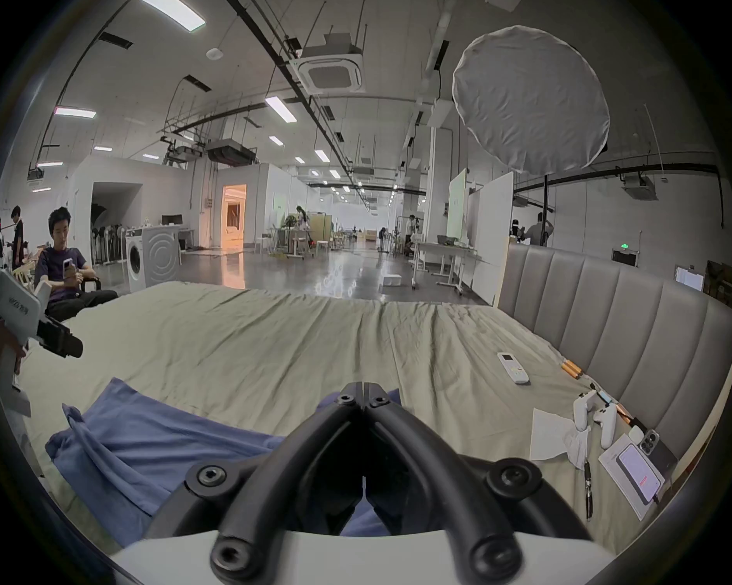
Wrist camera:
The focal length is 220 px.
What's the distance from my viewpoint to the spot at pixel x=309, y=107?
about 11.8ft

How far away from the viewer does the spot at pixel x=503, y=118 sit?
about 2.4ft

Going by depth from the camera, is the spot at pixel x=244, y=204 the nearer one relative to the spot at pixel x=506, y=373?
no

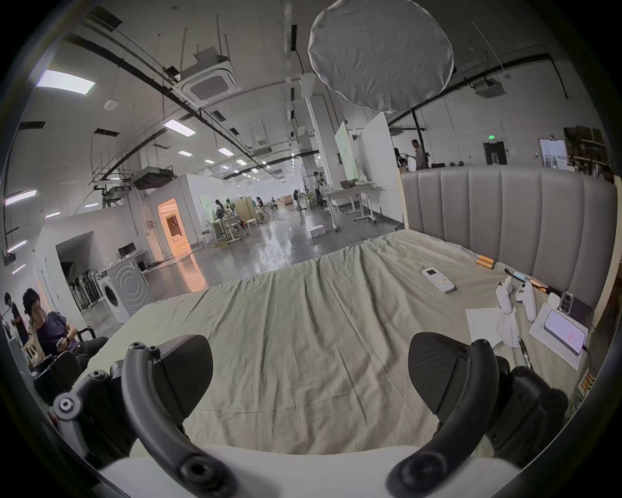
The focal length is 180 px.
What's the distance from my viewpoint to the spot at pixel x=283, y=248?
about 10.9ft

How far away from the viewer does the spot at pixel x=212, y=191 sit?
about 22.5ft

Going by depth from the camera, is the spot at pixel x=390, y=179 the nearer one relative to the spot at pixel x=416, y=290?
no

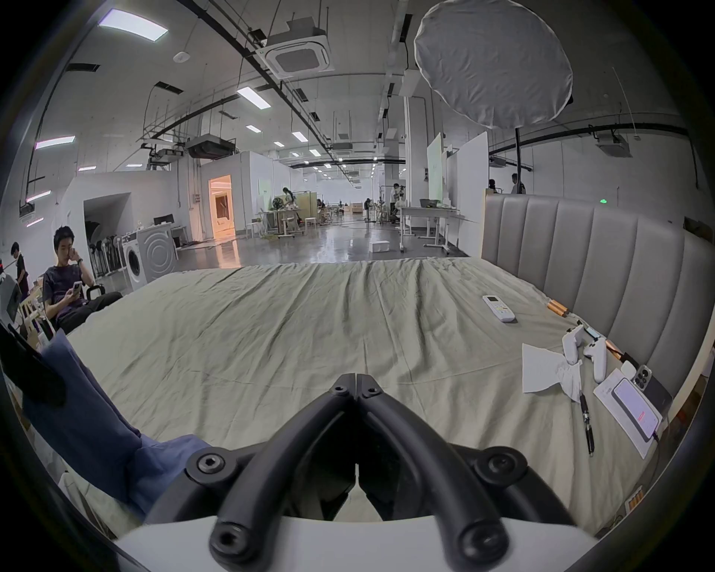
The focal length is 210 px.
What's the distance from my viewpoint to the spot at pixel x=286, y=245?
about 14.9ft

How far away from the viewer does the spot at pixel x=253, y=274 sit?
about 2.9ft

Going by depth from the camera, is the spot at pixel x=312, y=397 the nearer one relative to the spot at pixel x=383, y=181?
yes

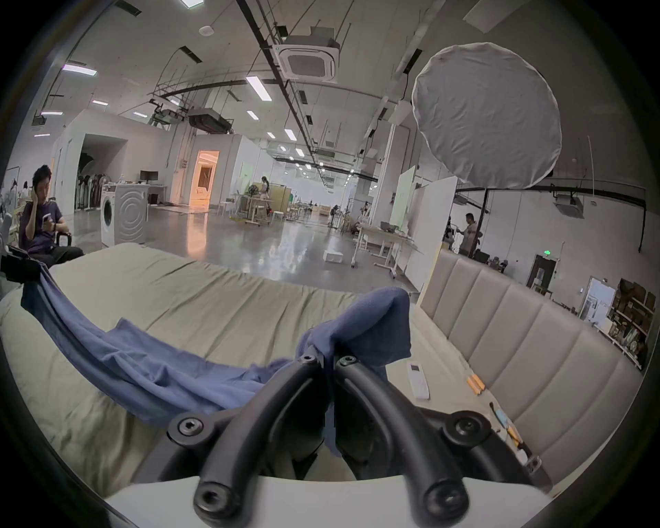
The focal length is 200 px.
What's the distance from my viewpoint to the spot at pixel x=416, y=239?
about 10.6ft

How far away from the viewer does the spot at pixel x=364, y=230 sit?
about 10.8ft

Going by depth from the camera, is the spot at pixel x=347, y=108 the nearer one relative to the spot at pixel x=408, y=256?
no

